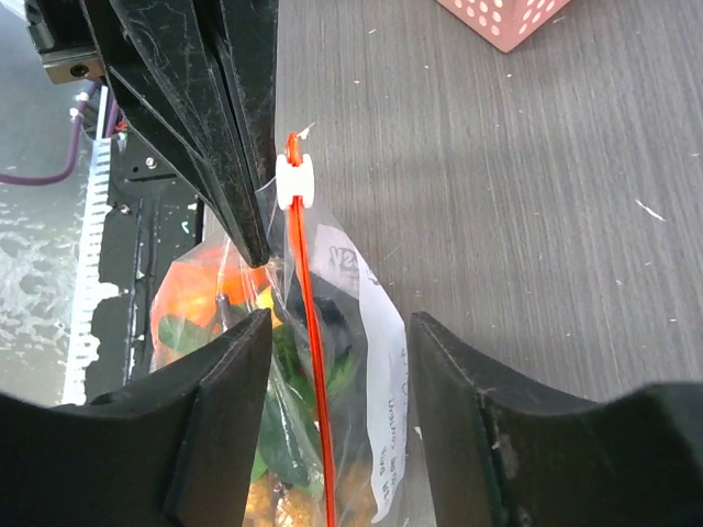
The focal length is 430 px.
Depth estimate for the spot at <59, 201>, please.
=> 448 mm
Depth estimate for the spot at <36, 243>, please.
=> 441 mm
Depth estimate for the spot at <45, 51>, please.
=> 140 mm
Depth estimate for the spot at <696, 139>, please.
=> 327 mm
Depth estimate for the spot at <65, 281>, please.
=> 423 mm
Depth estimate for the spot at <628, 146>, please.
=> 337 mm
